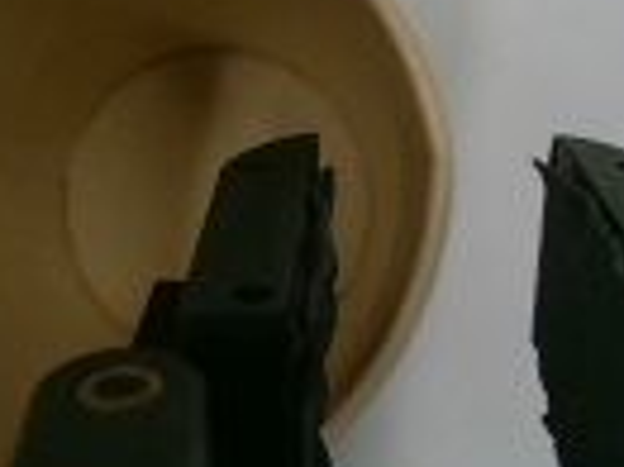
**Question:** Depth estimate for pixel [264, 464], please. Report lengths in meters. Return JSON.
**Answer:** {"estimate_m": 0.079}

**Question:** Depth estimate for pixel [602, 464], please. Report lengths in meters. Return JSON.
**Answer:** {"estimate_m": 0.084}

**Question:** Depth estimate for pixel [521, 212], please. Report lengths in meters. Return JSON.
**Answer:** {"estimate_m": 0.179}

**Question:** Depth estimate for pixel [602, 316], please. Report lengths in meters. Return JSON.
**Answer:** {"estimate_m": 0.086}

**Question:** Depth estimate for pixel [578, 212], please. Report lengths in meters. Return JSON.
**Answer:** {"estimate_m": 0.092}

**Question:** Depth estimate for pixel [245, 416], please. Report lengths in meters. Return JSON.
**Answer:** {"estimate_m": 0.078}

